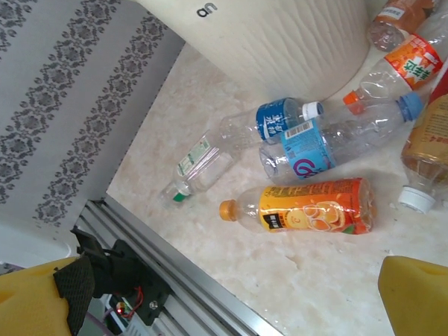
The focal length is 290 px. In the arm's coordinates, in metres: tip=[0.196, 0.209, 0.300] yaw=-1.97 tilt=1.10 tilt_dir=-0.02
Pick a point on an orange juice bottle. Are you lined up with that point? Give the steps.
Orange juice bottle: at (317, 205)
Spot straight below the gripper: (402, 307)
Error right in the picture ≈ -0.050 m
Error up in the picture ≈ 0.103 m
Picture right, in the arm's axes = (cos(yaw), sin(yaw)) = (cos(-1.97), sin(-1.97)) = (-0.389, -0.921)
Picture up, in the arm's axes = (-sin(yaw), cos(yaw)) = (0.921, -0.389)
Move = error right × picture right + error up × picture up = -0.050 × (-0.389, -0.921) + 0.103 × (0.921, -0.389) = (0.114, 0.006) m
New position = tip + move = (0.196, 0.209) + (0.114, 0.006) = (0.310, 0.215) m
Length of the move = √(0.114² + 0.006²) = 0.114 m
Lined up (within 0.02 m)? 0.114 ≥ 0.02, so no
